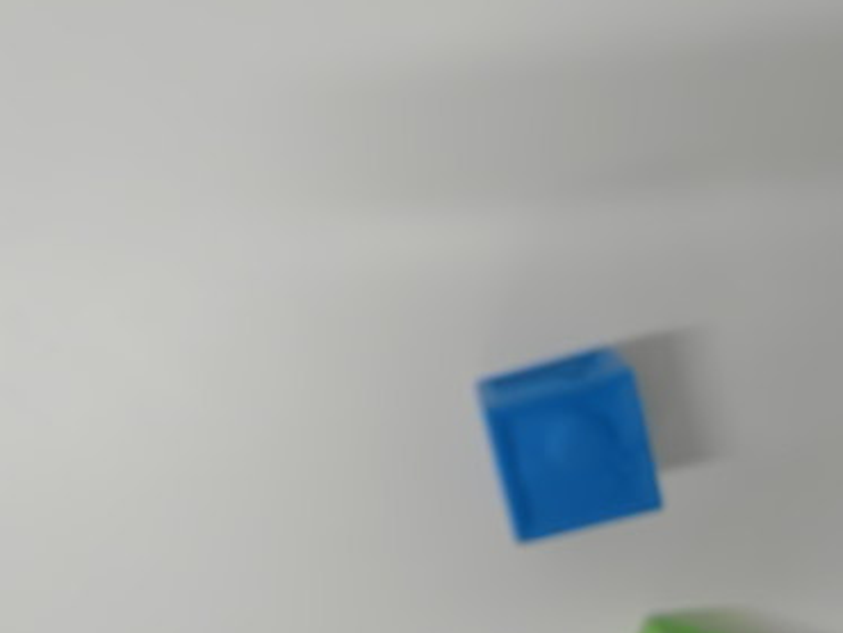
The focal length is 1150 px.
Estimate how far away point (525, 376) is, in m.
0.44
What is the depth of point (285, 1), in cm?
42.9
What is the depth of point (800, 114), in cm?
43.3
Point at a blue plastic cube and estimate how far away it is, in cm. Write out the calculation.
Position in the image: (566, 420)
Edges: (551, 363), (591, 522)
Size in the image = √((591 − 551)² + (522 − 363)²) = 164 px
Physical size ≈ 6.2 cm
Depth = focal length × physical size ÷ size in the image = 1150 × 6.2 ÷ 164 = 43.5 cm
